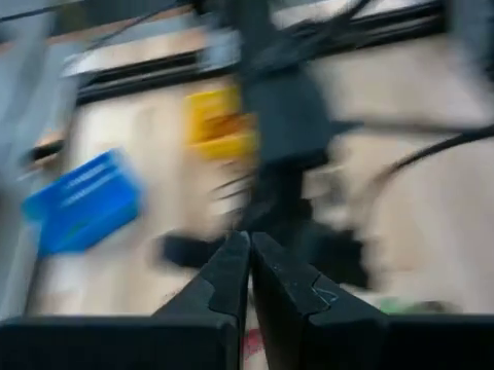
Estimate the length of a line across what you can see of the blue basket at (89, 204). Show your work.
Real span: about 11.9 cm
Edges: (63, 176), (99, 240)
Apparent span = sqrt((99 - 63)^2 + (240 - 176)^2) = 73 px
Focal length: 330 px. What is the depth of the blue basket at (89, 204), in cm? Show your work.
Distance = focal length * real span / apparent span = 330 * 11.9 / 73 = 53.8 cm
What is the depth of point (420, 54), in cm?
60.0
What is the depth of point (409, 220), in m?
0.449
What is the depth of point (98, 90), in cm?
68.3
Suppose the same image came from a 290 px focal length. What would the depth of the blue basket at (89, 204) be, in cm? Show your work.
Distance = focal length * real span / apparent span = 290 * 11.9 / 73 = 47.3 cm
